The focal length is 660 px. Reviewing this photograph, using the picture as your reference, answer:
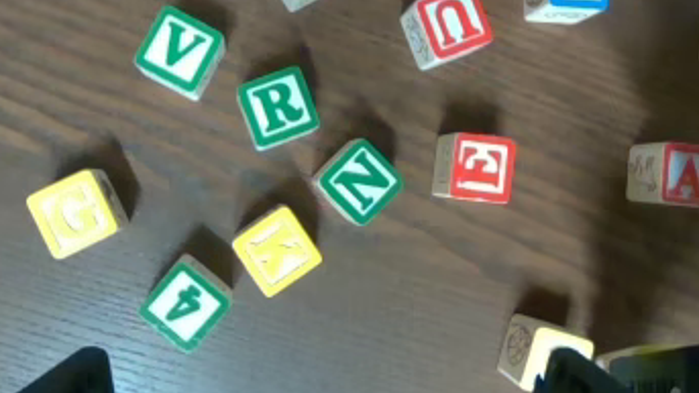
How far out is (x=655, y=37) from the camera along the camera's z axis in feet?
1.161

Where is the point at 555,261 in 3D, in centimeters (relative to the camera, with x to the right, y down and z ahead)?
(10.5, 3.3, 34.8)

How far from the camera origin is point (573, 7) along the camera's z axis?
12.36 inches

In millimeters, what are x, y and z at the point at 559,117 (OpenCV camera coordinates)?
(108, -42, 346)

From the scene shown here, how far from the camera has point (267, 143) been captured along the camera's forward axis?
29.4 centimetres

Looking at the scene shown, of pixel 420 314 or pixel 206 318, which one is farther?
pixel 420 314

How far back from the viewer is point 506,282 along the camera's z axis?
344 mm

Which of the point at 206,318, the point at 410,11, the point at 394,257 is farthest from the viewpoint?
the point at 394,257

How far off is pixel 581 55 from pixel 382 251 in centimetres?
14.7

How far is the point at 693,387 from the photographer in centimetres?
22.4

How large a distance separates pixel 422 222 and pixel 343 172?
6.0cm

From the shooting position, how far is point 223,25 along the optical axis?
0.318 m

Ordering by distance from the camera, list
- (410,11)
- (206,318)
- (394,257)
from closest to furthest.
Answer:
(206,318) < (410,11) < (394,257)

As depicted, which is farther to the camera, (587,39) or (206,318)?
(587,39)

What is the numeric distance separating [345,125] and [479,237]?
89 millimetres

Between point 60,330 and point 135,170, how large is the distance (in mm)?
83

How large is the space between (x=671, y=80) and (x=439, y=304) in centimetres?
17.3

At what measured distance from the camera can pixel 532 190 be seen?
0.345 m

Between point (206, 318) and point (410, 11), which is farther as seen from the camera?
point (410, 11)

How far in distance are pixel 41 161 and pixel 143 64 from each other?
0.240ft

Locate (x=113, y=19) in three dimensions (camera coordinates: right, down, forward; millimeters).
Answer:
(-114, -86, 310)

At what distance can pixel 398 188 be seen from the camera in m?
0.303

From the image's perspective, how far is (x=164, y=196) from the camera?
12.44 inches
